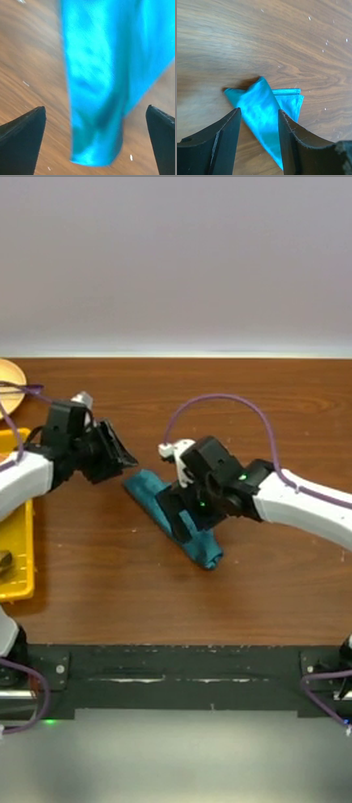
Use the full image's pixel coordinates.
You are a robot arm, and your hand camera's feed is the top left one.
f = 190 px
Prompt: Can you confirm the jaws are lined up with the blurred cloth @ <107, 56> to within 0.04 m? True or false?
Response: true

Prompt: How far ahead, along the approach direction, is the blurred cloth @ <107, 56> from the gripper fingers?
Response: 5.2 cm ahead.

